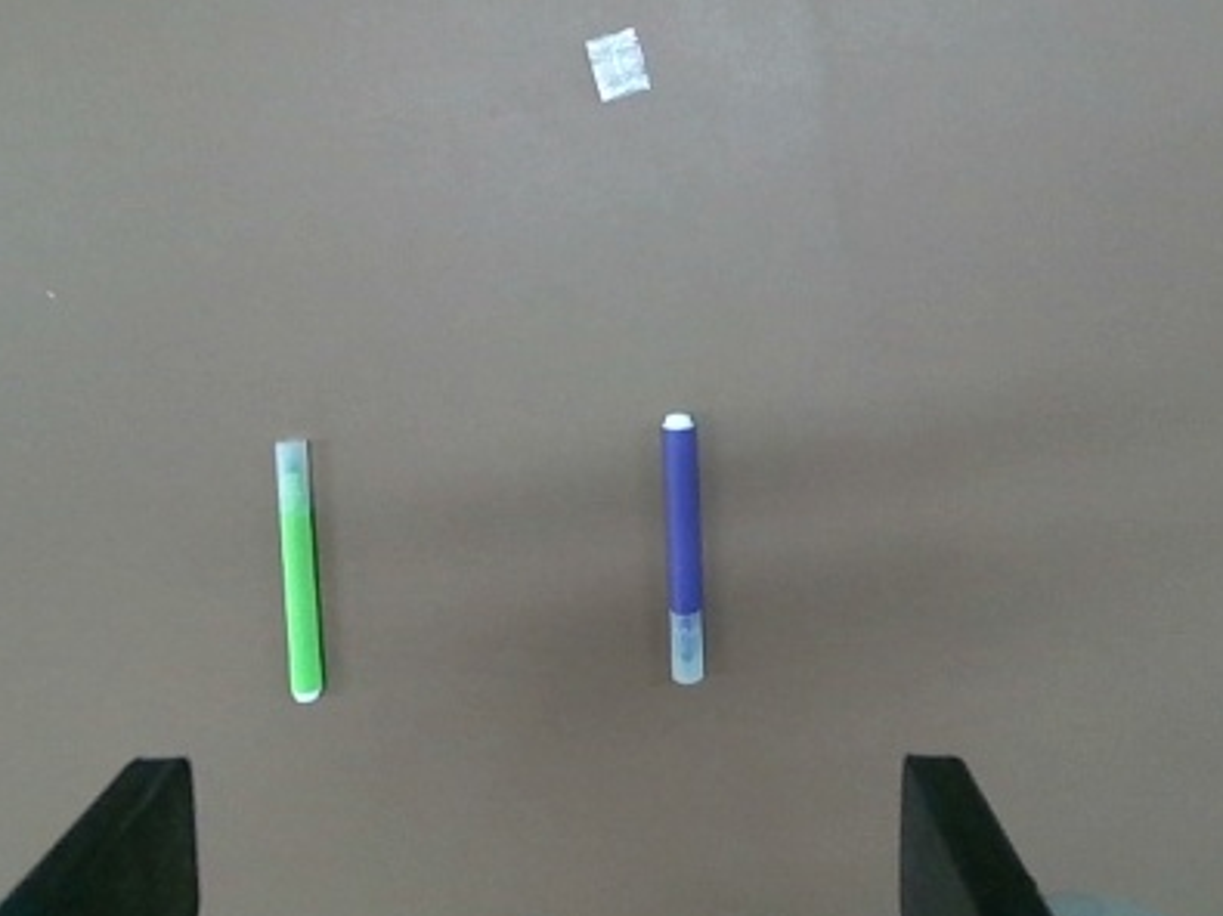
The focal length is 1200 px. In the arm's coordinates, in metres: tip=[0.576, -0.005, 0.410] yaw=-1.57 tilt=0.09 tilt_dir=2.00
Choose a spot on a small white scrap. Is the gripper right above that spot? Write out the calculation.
Small white scrap: at (617, 63)
Where the gripper would land: (672, 353)
Offset right in the image ≈ -0.023 m
Offset up in the image ≈ 0.138 m
Image right, in the arm's axes = (cos(yaw), sin(yaw)) = (cos(-1.57), sin(-1.57)) = (0.001, -1.000)
Image up, in the arm's axes = (-sin(yaw), cos(yaw)) = (1.000, 0.001)
Move = offset right · image right + offset up · image up = -0.023 · (0.001, -1.000) + 0.138 · (1.000, 0.001) = (0.138, 0.023) m
Goal = tip + move = (0.576, -0.005) + (0.138, 0.023) = (0.714, 0.018) m
Length of the move = √(0.138² + 0.023²) = 0.140 m
Lined up (within 0.02 m)? 0.140 ≥ 0.02, so no
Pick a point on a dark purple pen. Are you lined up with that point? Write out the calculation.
Dark purple pen: at (679, 555)
Where the gripper would land: (672, 353)
Offset right in the image ≈ 0.002 m
Offset up in the image ≈ -0.098 m
Image right, in the arm's axes = (cos(yaw), sin(yaw)) = (cos(-1.57), sin(-1.57)) = (0.001, -1.000)
Image up, in the arm's axes = (-sin(yaw), cos(yaw)) = (1.000, 0.001)
Move = offset right · image right + offset up · image up = 0.002 · (0.001, -1.000) + (-0.098) · (1.000, 0.001) = (-0.098, -0.002) m
Goal = tip + move = (0.576, -0.005) + (-0.098, -0.002) = (0.478, -0.007) m
Length of the move = √((-0.098)² + (-0.002)²) = 0.098 m
Lined up (within 0.02 m)? 0.098 ≥ 0.02, so no
